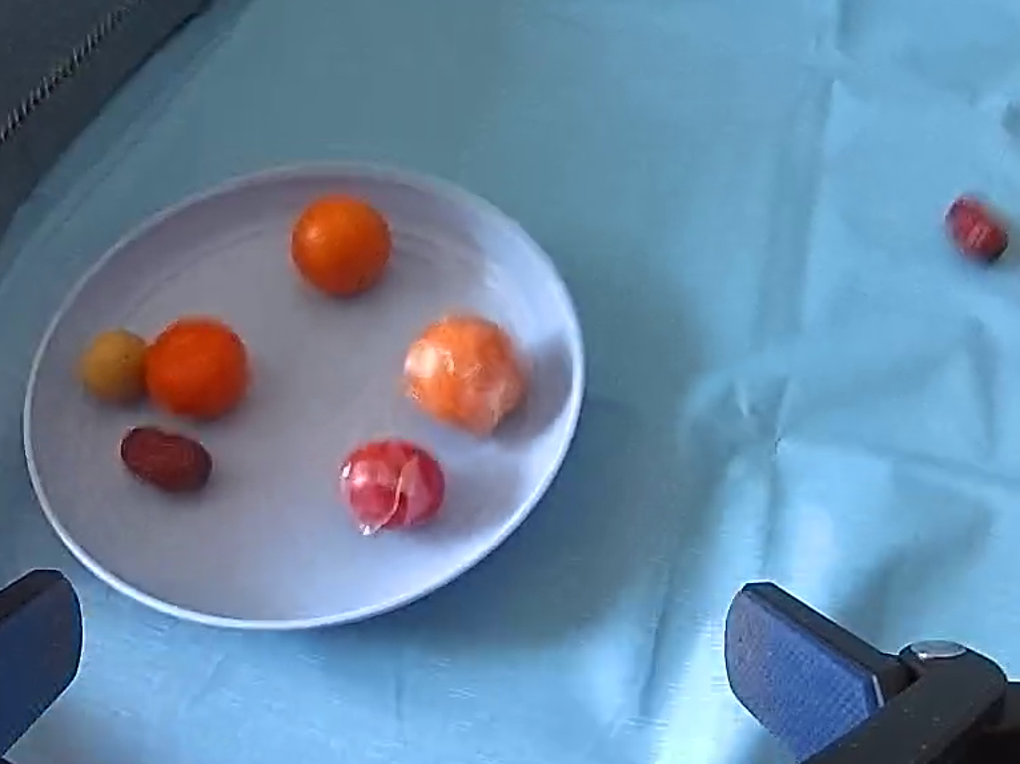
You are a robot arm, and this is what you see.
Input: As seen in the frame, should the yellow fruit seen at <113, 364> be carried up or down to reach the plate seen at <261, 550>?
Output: down
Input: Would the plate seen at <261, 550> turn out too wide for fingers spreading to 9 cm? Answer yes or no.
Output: Yes.
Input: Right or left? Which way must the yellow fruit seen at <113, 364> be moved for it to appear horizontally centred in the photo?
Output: right
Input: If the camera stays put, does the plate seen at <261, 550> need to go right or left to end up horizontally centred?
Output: right
